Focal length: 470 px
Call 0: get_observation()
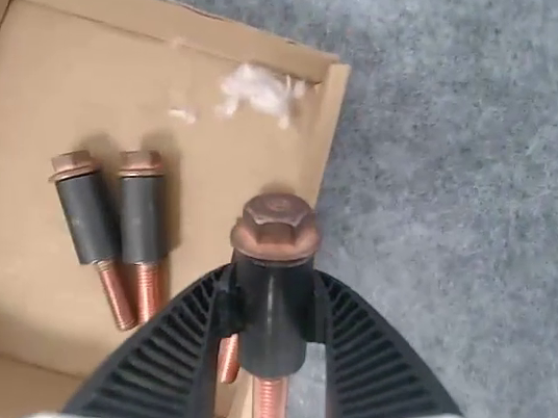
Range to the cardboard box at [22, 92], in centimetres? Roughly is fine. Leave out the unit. 20
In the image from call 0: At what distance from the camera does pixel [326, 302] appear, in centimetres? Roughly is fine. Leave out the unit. 11
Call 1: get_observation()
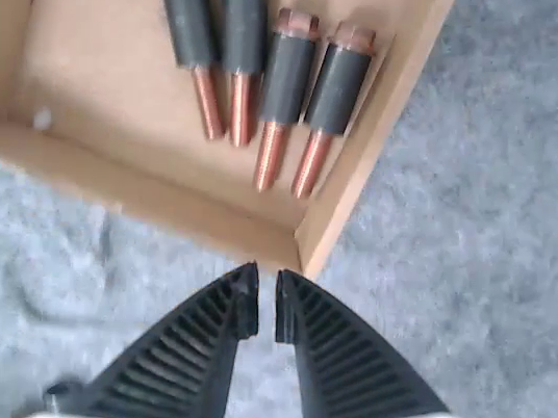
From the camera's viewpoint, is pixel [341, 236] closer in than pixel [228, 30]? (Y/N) N
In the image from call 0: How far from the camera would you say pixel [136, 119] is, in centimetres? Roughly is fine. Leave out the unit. 20
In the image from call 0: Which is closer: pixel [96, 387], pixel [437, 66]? pixel [96, 387]
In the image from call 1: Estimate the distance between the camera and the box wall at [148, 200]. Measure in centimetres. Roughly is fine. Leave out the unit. 19
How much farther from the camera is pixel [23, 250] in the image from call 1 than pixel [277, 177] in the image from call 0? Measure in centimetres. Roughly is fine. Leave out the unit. 3
